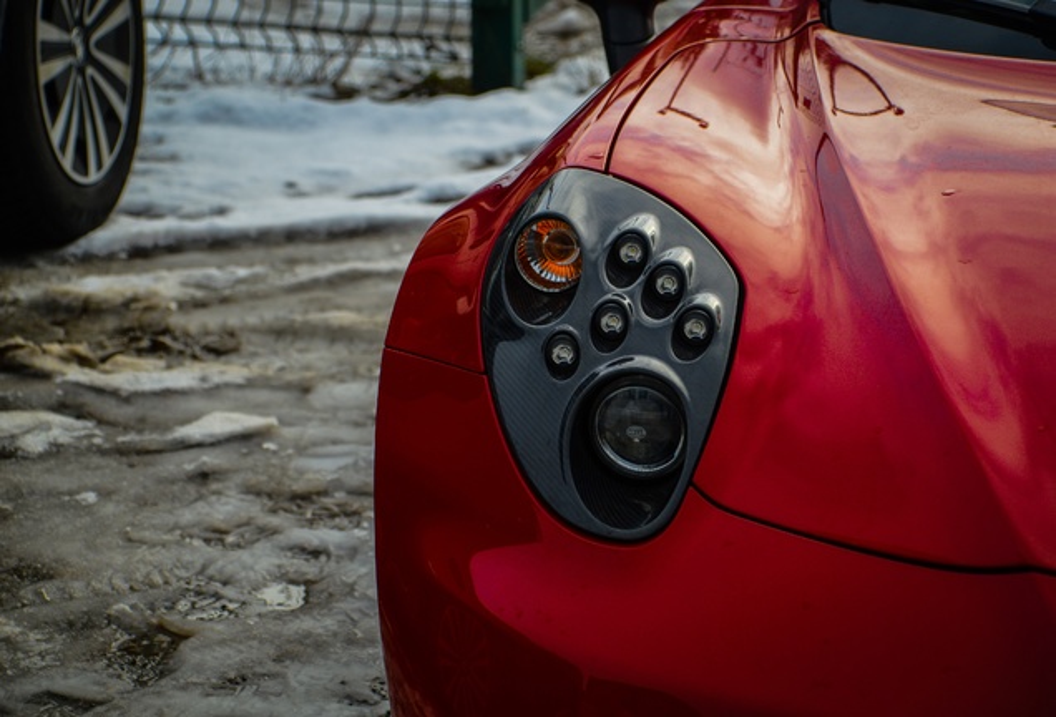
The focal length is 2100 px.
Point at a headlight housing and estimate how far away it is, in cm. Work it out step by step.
Position in the image: (608, 349)
Edge pixels: (595, 173), (618, 538)
Apparent size = √((618 - 595)² + (538 - 173)²) = 366 px
Real size ≈ 36.6 cm
Depth = focal length × real size / apparent size = 2100 × 36.6 / 366 = 210.0 cm
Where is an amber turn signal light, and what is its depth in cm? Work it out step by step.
Position in the image: (548, 254)
Edge pixels: (538, 219), (560, 289)
Apparent size = √((560 - 538)² + (289 - 219)²) = 73 px
Real size ≈ 7.6 cm
Depth = focal length × real size / apparent size = 2100 × 7.6 / 73 = 218.6 cm
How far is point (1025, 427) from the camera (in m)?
2.003
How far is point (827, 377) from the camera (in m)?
2.024
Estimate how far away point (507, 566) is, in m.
2.045
